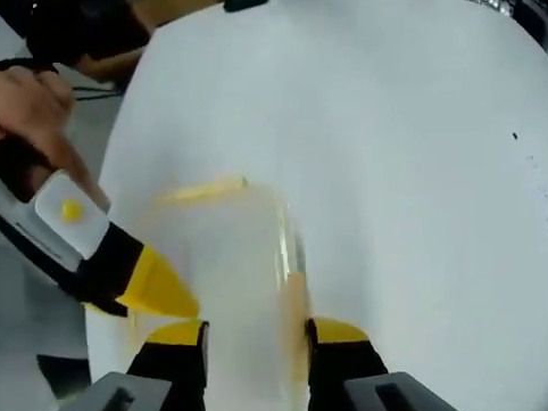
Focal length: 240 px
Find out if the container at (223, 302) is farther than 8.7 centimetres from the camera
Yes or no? yes
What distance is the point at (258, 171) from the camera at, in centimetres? around 23.3 centimetres
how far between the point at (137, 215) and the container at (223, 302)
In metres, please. around 0.142 metres
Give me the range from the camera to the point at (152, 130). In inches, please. around 11.2 inches
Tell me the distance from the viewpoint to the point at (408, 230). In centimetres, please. around 18.8 centimetres
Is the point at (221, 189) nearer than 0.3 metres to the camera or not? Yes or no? yes
